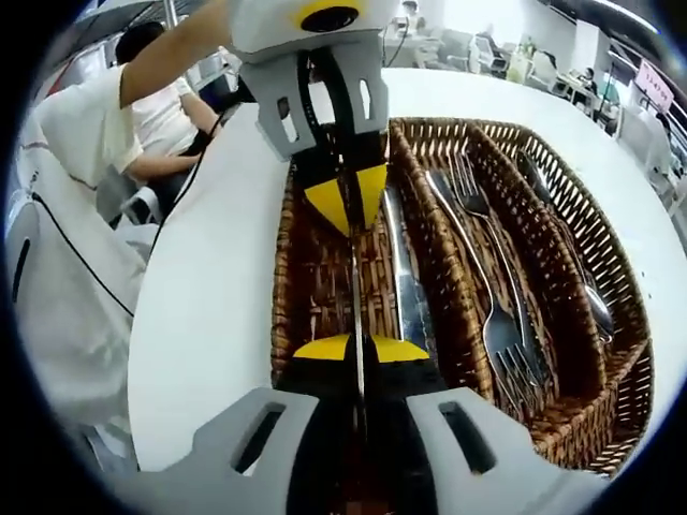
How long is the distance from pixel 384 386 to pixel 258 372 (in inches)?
3.89

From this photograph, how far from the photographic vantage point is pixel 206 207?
8.52 inches

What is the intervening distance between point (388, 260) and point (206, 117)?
39.17 inches

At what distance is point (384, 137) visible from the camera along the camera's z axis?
0.135 meters

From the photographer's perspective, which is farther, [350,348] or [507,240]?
[507,240]

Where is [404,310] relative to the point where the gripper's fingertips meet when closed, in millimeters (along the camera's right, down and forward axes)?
(18, -12, 3)

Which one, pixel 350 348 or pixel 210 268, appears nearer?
pixel 350 348

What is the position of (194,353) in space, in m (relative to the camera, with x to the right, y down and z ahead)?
(-0.122, 0.087, 0.124)

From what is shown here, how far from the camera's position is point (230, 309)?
14.7 cm

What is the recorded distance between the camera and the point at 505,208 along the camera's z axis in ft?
0.523

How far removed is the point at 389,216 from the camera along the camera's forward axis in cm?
17.4

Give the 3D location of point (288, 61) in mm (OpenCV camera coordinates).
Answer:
(-36, -95, 90)

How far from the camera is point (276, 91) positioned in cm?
9.9

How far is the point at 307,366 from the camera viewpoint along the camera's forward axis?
0.076 meters

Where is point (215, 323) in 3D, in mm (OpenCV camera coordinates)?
(-106, 64, 140)

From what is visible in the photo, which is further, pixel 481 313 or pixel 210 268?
pixel 210 268

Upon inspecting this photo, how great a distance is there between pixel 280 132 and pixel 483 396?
162mm

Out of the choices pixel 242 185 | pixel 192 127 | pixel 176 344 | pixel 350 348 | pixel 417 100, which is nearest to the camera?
pixel 350 348

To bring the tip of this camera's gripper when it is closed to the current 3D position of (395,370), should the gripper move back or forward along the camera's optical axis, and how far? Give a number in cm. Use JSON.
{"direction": "back", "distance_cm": 5.3}

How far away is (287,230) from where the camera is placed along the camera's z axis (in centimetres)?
11.6

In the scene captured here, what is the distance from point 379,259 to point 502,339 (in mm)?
99

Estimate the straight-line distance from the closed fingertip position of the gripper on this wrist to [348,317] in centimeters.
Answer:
1.8

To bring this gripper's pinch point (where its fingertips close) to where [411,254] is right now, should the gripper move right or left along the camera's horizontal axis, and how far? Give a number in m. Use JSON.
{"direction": "right", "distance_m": 0.027}

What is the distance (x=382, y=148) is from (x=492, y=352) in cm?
14.3

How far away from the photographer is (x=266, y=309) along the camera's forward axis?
14.6 centimetres

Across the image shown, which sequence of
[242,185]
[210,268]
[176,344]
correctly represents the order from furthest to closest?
[242,185] → [210,268] → [176,344]

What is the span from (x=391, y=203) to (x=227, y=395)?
0.192 m
